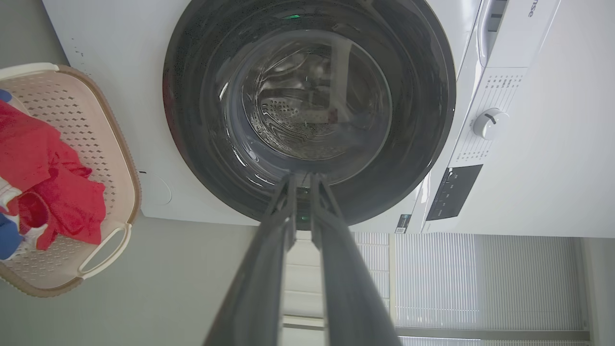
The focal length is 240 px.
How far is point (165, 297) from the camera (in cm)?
77.5
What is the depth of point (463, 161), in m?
0.48
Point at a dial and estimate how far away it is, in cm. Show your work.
Location: (490, 123)
Edges: (483, 138), (497, 109)
Size in the image = √((497 − 483)² + (138 − 109)²) = 32 px
Actual size ≈ 5.8 cm
Distance = focal length × actual size ÷ size in the image = 240 × 5.8 ÷ 32 = 43.5 cm
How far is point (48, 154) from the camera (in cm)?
33.3
